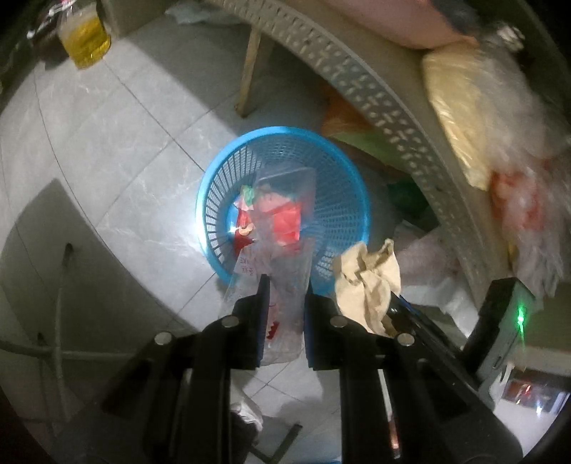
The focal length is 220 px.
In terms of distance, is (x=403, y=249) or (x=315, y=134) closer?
(x=315, y=134)

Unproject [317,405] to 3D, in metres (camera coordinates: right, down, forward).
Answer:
(0.093, 0.552, 0.509)

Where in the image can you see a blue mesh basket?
(221, 171)

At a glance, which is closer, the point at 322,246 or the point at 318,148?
the point at 318,148

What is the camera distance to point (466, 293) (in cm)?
32.2

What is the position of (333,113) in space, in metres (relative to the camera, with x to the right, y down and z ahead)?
(0.099, -0.243, 0.416)

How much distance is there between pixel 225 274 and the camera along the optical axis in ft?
0.859

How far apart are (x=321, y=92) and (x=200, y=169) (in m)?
0.395

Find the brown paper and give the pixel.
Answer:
[368, 278]

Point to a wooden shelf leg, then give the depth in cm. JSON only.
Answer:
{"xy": [250, 71], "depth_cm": 31.8}

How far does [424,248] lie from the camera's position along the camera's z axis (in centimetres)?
47.1

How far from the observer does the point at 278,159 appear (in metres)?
0.379

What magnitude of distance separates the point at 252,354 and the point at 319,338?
2.5cm

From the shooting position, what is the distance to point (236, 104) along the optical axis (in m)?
0.486

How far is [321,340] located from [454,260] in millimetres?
524

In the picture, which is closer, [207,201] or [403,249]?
[207,201]

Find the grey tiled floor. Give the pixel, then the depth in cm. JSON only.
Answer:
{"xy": [107, 143], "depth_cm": 38.8}

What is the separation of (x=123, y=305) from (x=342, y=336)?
539mm

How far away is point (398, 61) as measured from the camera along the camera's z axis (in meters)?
0.173

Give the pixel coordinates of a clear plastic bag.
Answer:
(286, 261)

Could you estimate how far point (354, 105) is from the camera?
0.214 metres

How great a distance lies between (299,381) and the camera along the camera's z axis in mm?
499
